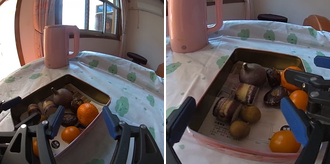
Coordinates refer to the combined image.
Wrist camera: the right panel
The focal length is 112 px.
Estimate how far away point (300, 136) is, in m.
0.061
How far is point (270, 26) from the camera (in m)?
0.403
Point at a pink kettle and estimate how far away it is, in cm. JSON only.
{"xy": [193, 18], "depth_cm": 29.4}
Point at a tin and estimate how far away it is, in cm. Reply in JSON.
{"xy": [266, 56], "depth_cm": 23.7}
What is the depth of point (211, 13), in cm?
135.5
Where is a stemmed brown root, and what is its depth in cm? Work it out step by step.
Location: (253, 74)
Endpoints: (240, 71), (266, 77)
Size in pixels = sqrt((266 - 240)**2 + (77 - 71)**2) = 27 px
Real size ~ 4.5 cm
Distance = focal length * real size / size in pixels = 112 * 4.5 / 27 = 18.7 cm
